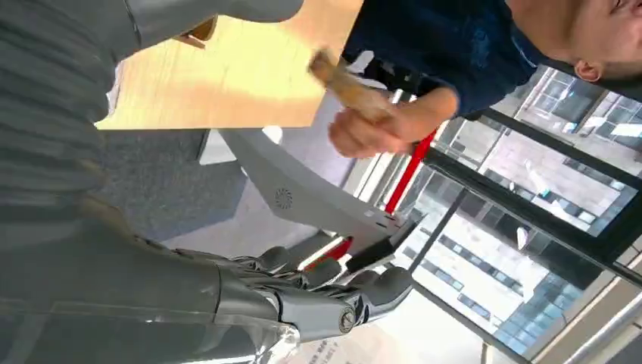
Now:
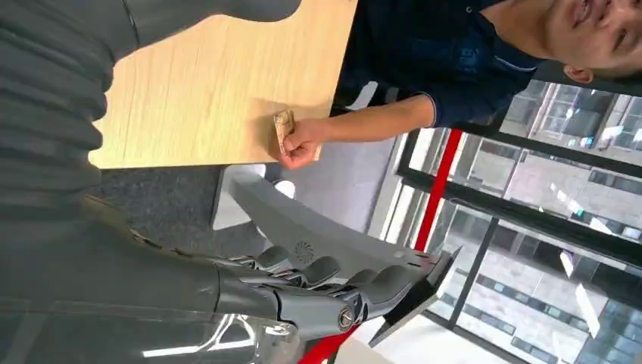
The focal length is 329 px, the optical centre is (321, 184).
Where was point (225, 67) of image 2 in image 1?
out of view
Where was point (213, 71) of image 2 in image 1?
out of view
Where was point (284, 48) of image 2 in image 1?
out of view
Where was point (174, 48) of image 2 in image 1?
out of view
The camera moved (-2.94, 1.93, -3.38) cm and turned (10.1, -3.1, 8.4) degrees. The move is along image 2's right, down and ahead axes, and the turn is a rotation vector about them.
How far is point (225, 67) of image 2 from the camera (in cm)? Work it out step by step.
Same point in image 1: out of view, so can't triangulate
Depth ≈ 39.0 cm
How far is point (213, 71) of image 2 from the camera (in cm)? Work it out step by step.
Same point in image 1: out of view, so can't triangulate
Depth ≈ 37.7 cm
